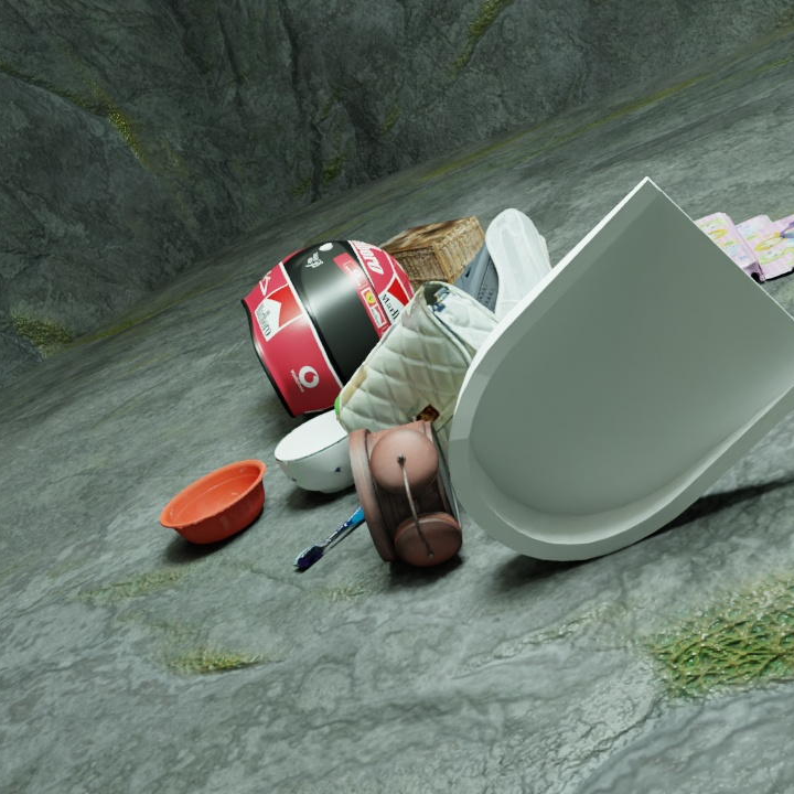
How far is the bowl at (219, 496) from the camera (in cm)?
112.9
